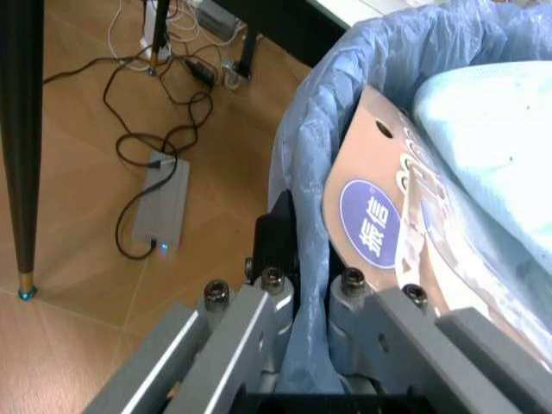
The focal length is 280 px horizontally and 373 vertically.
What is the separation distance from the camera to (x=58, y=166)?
831 mm

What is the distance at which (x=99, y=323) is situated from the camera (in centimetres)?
71.5

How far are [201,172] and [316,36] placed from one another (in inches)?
34.23

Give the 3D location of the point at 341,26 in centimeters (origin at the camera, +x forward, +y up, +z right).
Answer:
(23.1, 11.4, 5.6)

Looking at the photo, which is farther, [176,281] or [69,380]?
[176,281]

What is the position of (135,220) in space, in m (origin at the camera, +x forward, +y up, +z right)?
(0.831, -0.025, -0.413)

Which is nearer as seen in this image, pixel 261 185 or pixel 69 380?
pixel 69 380

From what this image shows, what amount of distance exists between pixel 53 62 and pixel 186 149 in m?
0.497

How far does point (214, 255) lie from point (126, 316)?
293 millimetres

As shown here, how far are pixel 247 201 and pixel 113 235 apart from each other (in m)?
0.475

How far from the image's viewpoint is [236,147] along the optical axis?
119.6cm

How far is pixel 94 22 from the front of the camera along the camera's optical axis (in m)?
1.120

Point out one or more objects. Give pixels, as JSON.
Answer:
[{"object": "brown carton", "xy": [379, 224]}]

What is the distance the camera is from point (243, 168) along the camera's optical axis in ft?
3.817

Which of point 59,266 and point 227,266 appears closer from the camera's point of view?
point 59,266

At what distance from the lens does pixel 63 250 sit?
746 mm

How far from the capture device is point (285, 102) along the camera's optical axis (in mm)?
1494

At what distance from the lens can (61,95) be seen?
3.049ft
